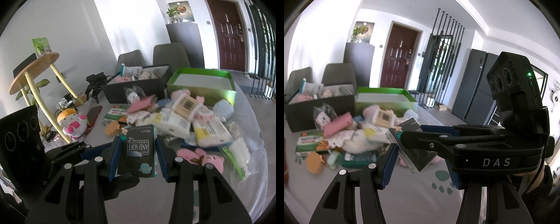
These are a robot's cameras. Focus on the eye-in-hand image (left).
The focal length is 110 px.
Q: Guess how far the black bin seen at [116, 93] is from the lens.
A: around 0.490 m
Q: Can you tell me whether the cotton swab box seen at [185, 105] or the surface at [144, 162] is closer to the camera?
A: the surface at [144, 162]
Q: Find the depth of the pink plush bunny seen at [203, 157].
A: around 0.174 m
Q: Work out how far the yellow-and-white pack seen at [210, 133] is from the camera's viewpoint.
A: around 0.194 m
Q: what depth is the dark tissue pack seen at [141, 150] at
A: around 0.110 m
